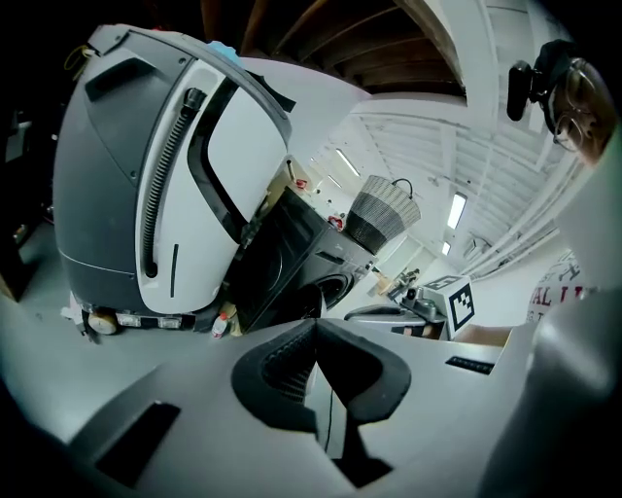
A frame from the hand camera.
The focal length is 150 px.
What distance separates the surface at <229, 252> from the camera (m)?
0.50 m
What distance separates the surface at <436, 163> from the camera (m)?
1.71 m
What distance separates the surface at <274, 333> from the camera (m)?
0.08 m
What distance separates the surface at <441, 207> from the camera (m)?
2.46 m
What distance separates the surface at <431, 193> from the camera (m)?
2.42 m
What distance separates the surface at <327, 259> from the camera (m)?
0.62 m
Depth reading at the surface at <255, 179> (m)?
0.40 m
